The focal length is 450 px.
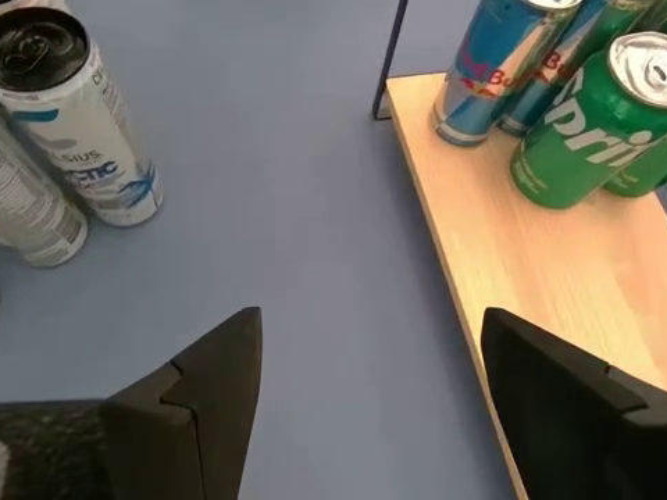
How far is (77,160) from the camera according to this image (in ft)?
0.867

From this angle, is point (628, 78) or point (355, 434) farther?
point (355, 434)

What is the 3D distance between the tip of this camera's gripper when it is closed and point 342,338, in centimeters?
23.4

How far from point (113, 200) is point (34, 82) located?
0.107 m

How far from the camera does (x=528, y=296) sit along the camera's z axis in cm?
32.2

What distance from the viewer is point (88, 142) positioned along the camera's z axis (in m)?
0.255

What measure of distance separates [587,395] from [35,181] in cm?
30.6

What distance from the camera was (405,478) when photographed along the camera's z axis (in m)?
0.303

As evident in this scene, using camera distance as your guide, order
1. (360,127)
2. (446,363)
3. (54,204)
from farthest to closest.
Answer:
(360,127) → (446,363) → (54,204)

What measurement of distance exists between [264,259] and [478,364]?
17.6 cm

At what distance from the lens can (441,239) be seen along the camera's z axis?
1.089 ft

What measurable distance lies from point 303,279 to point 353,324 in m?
0.052

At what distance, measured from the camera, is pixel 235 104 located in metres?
0.414

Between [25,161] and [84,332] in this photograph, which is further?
[84,332]

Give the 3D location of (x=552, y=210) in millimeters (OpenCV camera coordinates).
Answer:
(170, -31, 351)

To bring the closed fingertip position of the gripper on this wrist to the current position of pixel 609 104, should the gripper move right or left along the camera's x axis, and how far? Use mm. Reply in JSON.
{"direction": "right", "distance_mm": 142}

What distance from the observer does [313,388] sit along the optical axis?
321mm

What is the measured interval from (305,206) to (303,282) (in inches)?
2.66

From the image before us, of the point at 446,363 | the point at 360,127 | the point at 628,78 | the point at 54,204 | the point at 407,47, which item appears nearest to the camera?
the point at 628,78

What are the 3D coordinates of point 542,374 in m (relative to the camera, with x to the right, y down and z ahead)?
(0.037, 0.022, 0.080)

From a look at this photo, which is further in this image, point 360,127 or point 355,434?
point 360,127

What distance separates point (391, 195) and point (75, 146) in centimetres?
24.1

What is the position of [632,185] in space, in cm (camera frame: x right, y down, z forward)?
(22.6, -4.9, 33.8)

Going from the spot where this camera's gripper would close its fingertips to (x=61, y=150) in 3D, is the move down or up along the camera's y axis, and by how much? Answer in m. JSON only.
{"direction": "up", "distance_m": 0.075}

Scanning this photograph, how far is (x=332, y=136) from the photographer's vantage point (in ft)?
1.351

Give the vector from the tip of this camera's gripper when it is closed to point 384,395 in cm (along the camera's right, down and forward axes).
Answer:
(2.6, 8.5, 21.6)

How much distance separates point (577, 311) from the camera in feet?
1.053
